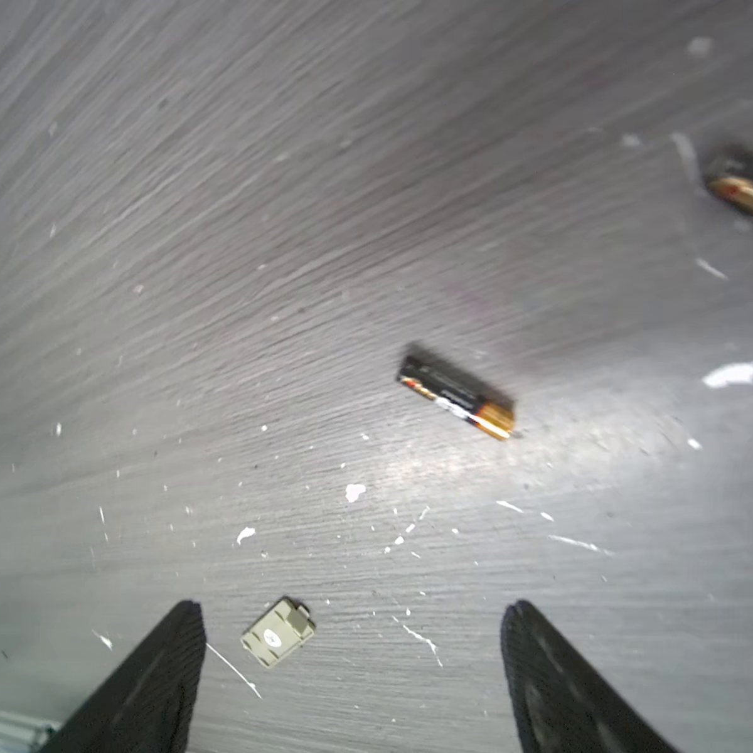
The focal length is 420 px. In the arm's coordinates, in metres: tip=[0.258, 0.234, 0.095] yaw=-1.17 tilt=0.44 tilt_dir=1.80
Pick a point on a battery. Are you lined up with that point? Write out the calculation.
Battery: at (752, 184)
Where the gripper would land: (440, 440)
Error right in the picture ≈ 0.070 m
Error up in the picture ≈ 0.086 m
Picture right, in the arm's axes = (cos(yaw), sin(yaw)) = (cos(-1.17), sin(-1.17)) = (0.390, -0.921)
Picture up, in the arm's axes = (-sin(yaw), cos(yaw)) = (0.921, 0.390)
Move = error right × picture right + error up × picture up = 0.070 × (0.390, -0.921) + 0.086 × (0.921, 0.390) = (0.107, -0.031) m
Target = tip + move = (0.258, 0.234) + (0.107, -0.031) = (0.365, 0.203) m
Length of the move = √(0.107² + (-0.031)²) = 0.111 m
Lined up (within 0.02 m)? 0.111 ≥ 0.02, so no
